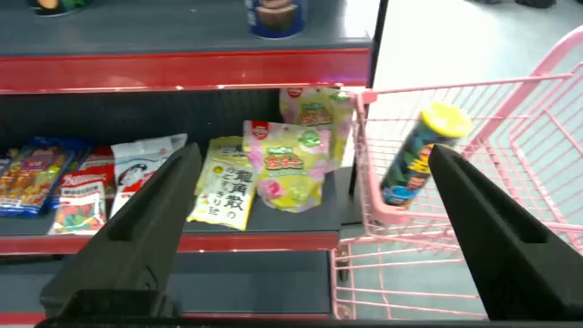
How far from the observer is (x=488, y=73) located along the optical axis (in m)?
2.066

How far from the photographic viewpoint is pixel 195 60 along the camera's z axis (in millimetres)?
328

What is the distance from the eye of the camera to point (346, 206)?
1.217 m

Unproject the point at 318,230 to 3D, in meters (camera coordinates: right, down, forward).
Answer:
(0.062, 0.139, 0.634)

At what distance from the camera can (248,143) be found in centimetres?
59.6

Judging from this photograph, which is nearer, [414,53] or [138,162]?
[138,162]

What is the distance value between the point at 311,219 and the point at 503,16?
291.0cm

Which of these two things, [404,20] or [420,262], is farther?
[404,20]

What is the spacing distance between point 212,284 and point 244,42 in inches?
32.65

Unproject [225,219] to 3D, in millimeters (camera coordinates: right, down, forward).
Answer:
(-136, 117, 643)

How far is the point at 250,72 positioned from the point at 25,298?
1.133 m

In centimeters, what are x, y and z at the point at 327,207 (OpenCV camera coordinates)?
(8.6, 9.6, 67.4)

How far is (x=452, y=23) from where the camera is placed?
8.147 feet

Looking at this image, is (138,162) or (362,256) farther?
(362,256)

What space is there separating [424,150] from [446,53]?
219.9 centimetres

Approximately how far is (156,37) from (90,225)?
496 millimetres

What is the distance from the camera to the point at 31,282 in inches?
38.46

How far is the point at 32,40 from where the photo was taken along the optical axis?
1.175ft

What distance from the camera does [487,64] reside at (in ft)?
6.995

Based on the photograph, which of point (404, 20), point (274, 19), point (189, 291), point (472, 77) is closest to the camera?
point (274, 19)

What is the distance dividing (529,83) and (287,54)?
58.3cm

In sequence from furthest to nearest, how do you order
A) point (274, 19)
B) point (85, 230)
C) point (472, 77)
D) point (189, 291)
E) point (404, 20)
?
point (404, 20), point (472, 77), point (189, 291), point (85, 230), point (274, 19)

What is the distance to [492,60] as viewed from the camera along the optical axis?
2.163 meters
